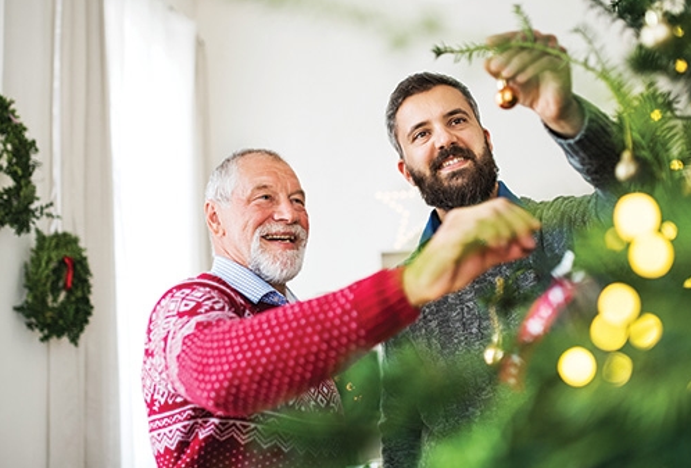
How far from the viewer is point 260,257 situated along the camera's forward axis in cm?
142

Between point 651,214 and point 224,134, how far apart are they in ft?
14.7

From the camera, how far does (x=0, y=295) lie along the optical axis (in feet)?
8.85

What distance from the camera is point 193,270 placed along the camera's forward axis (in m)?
3.99

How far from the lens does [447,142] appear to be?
49.9 inches

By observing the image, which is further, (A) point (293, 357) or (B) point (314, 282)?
(B) point (314, 282)

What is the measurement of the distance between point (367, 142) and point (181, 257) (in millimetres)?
1222

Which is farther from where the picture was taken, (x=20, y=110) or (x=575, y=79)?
(x=20, y=110)

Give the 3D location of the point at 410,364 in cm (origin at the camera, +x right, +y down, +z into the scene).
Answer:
(3, 5, 34)

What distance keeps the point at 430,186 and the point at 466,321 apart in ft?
0.73

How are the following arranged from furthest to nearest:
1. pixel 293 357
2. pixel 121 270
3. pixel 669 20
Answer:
pixel 121 270 > pixel 293 357 > pixel 669 20

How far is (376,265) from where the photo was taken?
4.49m

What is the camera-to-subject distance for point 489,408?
332 mm

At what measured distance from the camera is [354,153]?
458cm

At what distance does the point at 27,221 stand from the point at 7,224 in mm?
58

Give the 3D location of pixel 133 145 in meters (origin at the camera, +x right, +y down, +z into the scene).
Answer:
(-0.90, -0.38, 3.60)

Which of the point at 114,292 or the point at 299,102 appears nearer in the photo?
the point at 114,292

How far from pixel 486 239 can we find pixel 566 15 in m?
4.45

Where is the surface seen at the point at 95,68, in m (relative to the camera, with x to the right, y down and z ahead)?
(-0.98, -0.65, 3.32)

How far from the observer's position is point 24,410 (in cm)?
277

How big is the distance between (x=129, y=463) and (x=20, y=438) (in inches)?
28.0

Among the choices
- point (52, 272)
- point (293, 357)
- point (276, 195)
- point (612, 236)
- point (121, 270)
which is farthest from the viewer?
point (121, 270)

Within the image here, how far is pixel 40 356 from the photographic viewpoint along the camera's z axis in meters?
2.87
